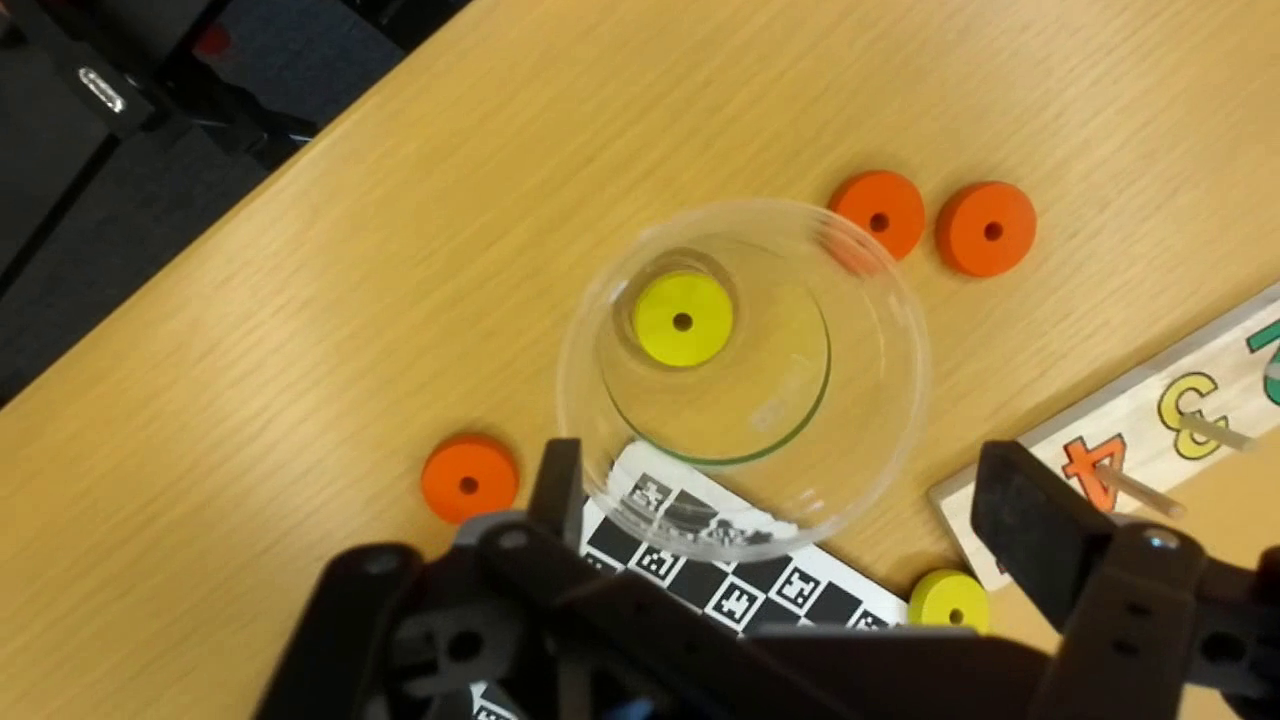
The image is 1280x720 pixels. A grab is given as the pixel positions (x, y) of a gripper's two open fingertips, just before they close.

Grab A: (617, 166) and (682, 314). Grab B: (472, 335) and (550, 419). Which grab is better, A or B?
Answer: A

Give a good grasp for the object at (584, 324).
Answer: [[616, 201], [672, 287]]

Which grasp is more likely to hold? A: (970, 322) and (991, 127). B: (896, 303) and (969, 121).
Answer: A

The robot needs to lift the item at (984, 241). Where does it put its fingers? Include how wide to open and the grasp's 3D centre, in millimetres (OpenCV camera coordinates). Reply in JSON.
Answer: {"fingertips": [[963, 300], [998, 153]], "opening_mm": 58, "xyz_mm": [133, -54, 289]}

